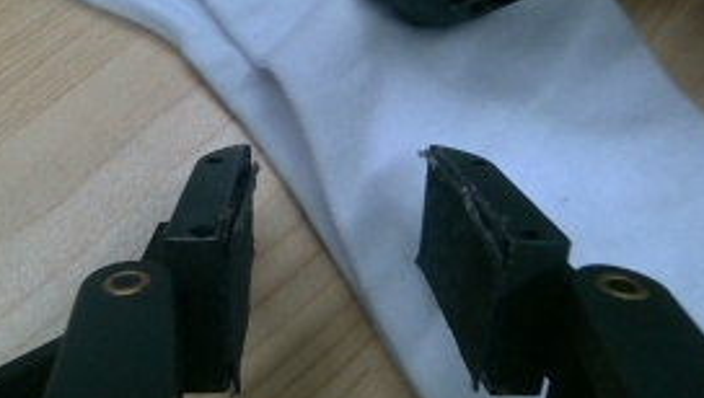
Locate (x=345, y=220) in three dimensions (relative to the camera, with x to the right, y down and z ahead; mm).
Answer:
(-2, 4, 111)

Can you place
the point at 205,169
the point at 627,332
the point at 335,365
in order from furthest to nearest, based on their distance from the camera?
the point at 335,365 → the point at 205,169 → the point at 627,332

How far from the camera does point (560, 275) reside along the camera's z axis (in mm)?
73

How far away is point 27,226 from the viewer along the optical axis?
10.6 cm

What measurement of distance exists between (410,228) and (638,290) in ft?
0.128

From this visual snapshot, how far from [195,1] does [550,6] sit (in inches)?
3.31

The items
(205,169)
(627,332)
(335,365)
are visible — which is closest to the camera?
(627,332)

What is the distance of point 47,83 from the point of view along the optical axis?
0.116 metres

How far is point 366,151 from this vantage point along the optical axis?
10.4 centimetres

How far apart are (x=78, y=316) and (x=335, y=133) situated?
6.6 cm

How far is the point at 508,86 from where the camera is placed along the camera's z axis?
0.421ft

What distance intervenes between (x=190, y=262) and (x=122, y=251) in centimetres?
4.7

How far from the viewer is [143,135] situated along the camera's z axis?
116 millimetres

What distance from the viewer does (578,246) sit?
0.349ft

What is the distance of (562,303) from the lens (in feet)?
0.239

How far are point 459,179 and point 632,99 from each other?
7.2cm

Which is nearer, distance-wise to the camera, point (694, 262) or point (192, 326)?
point (192, 326)

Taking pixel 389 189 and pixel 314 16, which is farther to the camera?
pixel 314 16

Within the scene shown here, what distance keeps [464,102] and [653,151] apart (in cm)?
3.9

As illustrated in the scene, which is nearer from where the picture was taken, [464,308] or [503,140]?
[464,308]

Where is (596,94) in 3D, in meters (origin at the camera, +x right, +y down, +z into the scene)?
(0.055, -0.024, 0.135)

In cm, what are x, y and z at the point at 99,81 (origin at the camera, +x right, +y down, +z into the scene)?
(-5.6, -2.6, 11.8)

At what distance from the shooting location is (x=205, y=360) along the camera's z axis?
0.073 meters
